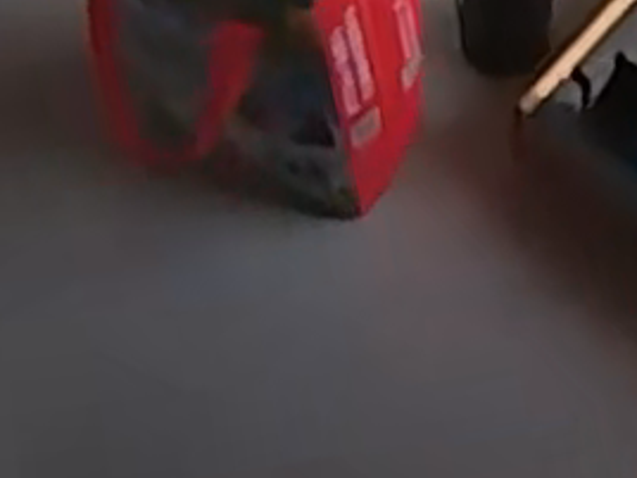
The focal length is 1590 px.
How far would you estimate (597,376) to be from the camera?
109.9 centimetres

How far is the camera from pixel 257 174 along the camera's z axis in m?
1.113

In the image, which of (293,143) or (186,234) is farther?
(186,234)

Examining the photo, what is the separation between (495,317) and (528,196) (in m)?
0.090

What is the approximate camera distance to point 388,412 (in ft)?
3.769

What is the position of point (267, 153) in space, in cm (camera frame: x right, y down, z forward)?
(-3.4, -5.8, 108.1)

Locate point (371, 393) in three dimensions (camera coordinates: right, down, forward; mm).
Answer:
(39, 111, 1153)

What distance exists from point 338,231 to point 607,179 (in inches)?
7.83

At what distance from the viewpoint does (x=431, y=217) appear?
3.774 feet

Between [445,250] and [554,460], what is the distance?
171mm

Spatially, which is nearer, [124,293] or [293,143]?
[293,143]

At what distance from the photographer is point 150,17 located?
3.236ft

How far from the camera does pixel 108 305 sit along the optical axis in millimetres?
1189

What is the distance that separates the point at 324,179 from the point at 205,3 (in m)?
0.216

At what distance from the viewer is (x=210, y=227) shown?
117.9 centimetres

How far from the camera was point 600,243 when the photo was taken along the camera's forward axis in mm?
1110

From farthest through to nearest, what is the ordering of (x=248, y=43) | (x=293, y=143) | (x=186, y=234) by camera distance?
(x=186, y=234) > (x=293, y=143) > (x=248, y=43)

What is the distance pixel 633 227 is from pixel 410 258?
164 millimetres

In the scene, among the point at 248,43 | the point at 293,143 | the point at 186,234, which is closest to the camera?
the point at 248,43

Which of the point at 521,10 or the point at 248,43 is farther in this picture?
the point at 521,10

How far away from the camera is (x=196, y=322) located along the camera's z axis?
117.9 centimetres

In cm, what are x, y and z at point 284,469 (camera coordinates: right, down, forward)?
(-2.3, 16.2, 113.3)

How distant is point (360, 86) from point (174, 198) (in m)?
0.240
